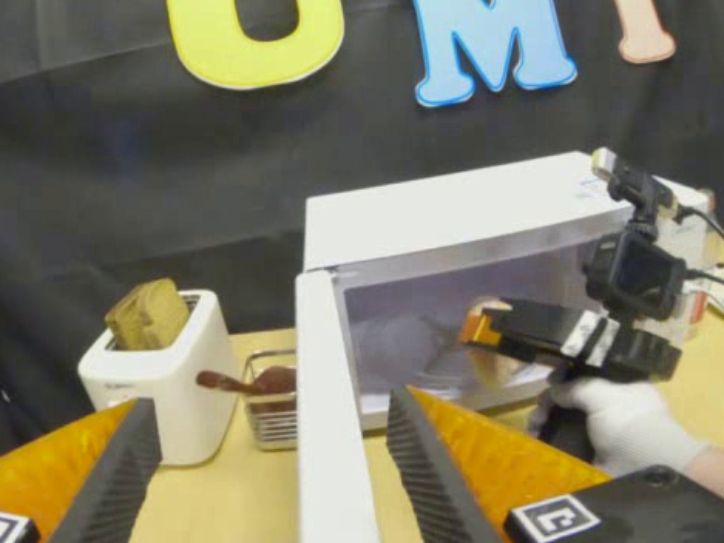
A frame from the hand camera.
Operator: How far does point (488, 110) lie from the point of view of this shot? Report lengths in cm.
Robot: about 88.4 cm
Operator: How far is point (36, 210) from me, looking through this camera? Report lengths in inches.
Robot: about 28.1 in
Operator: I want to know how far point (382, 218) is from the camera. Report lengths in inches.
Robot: about 22.7 in
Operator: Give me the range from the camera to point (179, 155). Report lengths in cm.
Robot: about 75.8 cm
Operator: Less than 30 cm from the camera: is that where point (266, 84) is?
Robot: no
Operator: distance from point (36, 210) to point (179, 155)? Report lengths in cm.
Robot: about 28.7 cm
